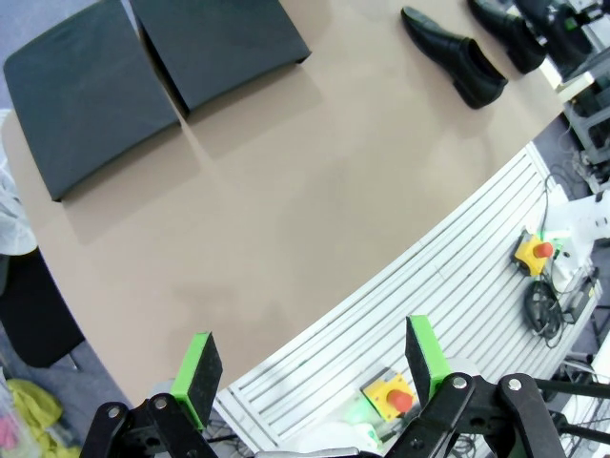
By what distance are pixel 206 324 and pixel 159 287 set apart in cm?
8.5

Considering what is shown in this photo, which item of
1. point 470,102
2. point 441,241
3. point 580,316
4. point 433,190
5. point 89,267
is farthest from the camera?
point 580,316

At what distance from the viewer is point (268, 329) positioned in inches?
19.04

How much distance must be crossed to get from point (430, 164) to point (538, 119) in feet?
1.316

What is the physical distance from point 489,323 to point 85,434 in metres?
1.591

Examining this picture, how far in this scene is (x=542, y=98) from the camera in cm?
71.3

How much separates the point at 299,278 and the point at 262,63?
0.325 m

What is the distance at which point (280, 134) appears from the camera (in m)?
0.529

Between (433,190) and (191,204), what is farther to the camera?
(433,190)

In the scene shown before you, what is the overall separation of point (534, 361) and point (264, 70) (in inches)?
36.35

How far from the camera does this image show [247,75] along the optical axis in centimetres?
46.3

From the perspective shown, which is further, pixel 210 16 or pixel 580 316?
pixel 580 316

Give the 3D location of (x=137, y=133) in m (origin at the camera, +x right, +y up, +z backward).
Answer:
(-0.231, 0.137, -0.412)

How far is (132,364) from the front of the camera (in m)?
0.430

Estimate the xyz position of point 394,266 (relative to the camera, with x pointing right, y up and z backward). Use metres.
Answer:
(0.173, -0.064, -0.692)

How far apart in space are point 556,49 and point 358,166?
0.498 metres

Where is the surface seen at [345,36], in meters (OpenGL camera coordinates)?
(0.069, 0.381, -0.588)

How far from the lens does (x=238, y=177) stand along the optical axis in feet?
1.656

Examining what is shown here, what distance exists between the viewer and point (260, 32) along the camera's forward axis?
46.4 cm

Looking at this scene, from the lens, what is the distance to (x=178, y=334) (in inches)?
17.85

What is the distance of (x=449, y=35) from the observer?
0.567 meters

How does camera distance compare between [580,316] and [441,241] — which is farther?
[580,316]

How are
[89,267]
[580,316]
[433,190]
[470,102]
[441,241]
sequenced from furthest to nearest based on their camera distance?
[580,316] > [441,241] > [470,102] > [433,190] > [89,267]
